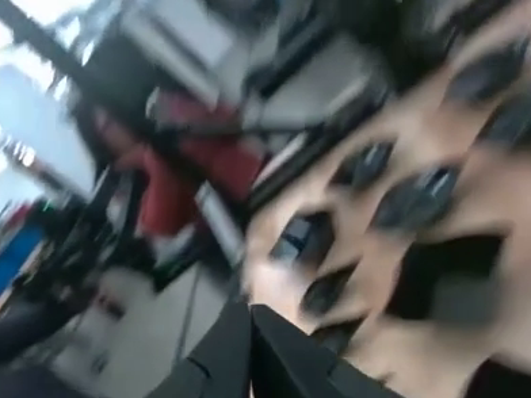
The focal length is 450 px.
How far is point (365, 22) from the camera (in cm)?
61.8
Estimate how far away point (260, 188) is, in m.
0.761
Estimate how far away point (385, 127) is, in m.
0.565
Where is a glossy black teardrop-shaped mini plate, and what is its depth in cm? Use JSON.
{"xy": [413, 207], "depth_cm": 41.4}
